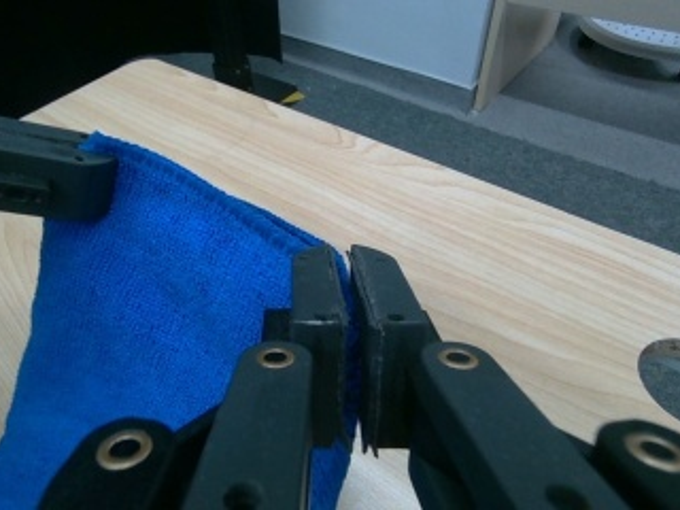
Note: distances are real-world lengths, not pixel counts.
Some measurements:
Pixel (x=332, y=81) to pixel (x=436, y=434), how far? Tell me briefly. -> About 165.7 centimetres, straight-line.
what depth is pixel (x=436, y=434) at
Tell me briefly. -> It's 6.6 centimetres away.
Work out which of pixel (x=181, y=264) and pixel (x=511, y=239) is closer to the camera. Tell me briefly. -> Pixel (x=181, y=264) is closest.
